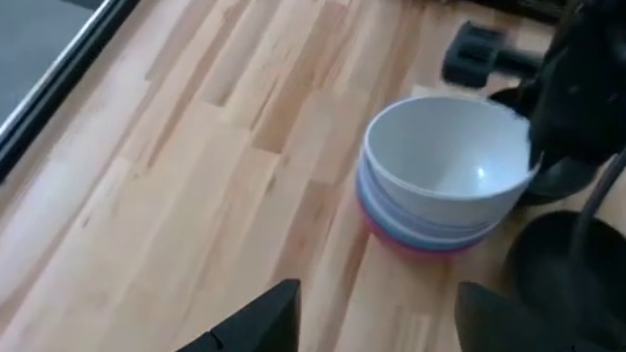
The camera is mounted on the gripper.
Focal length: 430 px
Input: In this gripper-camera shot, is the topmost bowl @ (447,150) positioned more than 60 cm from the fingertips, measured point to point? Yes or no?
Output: No.
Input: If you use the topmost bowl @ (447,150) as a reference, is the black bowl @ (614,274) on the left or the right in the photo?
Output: Right.
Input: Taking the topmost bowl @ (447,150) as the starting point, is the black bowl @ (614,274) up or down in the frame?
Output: Down.
